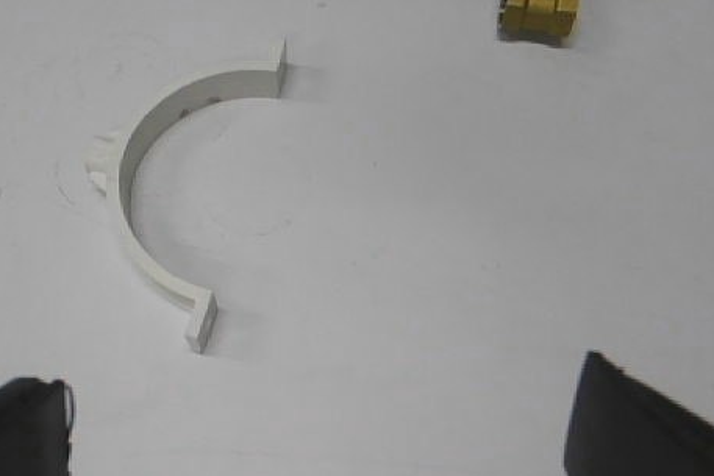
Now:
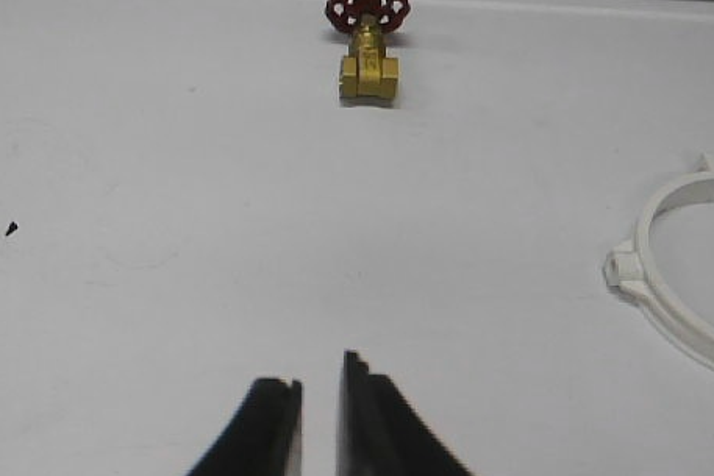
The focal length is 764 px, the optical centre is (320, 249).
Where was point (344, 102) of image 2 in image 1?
[504, 35]
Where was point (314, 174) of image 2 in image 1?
[458, 131]
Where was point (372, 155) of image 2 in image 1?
[530, 111]
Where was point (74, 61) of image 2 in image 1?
out of view
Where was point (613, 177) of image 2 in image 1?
out of view
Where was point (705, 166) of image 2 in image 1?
out of view
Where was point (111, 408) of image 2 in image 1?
[208, 403]
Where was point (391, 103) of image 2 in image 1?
[561, 42]
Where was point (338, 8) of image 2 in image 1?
out of view
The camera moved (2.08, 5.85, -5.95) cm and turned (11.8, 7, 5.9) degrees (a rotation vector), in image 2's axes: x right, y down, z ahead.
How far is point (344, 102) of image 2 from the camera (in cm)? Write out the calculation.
In image 1: (504, 35)
Lens distortion: small
Corrected for the turn = (504, 35) rotated by (-11.8, -7, -5.9) degrees = (389, 188)
Disparity in y = 188 - 102 = 86 px
Pixels from centre = 188 - 249 = -61 px
Depth = (focal length * move down - pixels from centre * move ahead) / disparity = (764 * 5.85 - (-61) * (-5.95)) / 86 = (4469.4 - 362.95) / 86 = 4106.45 / 86 = 47.7 cm
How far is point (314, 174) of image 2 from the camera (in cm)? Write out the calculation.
In image 1: (458, 131)
Lens distortion: small
Corrected for the turn = (458, 131) rotated by (-11.8, -7, -5.9) degrees = (358, 281)
Disparity in y = 281 - 174 = 107 px
Pixels from centre = 281 - 249 = 32 px
Depth = (focal length * move down - pixels from centre * move ahead) / disparity = (764 * 5.85 - 32 * (-5.95)) / 107 = (4469.4 - (-190.4)) / 107 = 4659.8 / 107 = 43.5 cm
